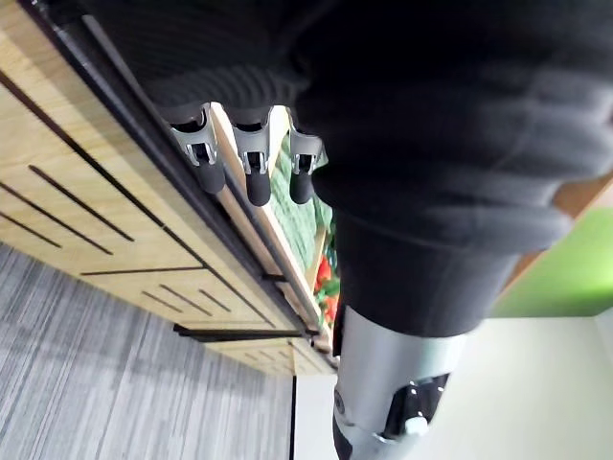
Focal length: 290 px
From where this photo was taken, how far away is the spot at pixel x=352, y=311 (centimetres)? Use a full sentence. The spot at pixel x=352, y=311 lies at roughly 6.5 centimetres from the camera.
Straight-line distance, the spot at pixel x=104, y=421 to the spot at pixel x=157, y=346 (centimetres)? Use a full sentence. Measured point to point, the spot at pixel x=104, y=421 and the spot at pixel x=157, y=346 are 26.2 centimetres apart.
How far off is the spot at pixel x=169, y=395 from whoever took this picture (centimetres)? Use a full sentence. Along the camera's viewing axis, the spot at pixel x=169, y=395 is 112.0 centimetres out.
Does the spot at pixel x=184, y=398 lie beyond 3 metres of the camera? No
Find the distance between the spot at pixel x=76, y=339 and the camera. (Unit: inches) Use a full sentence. The depth of the spot at pixel x=76, y=339 is 32.1 inches.
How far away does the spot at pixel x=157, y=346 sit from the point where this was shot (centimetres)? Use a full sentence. Along the camera's viewing axis, the spot at pixel x=157, y=346 is 108.1 centimetres out.
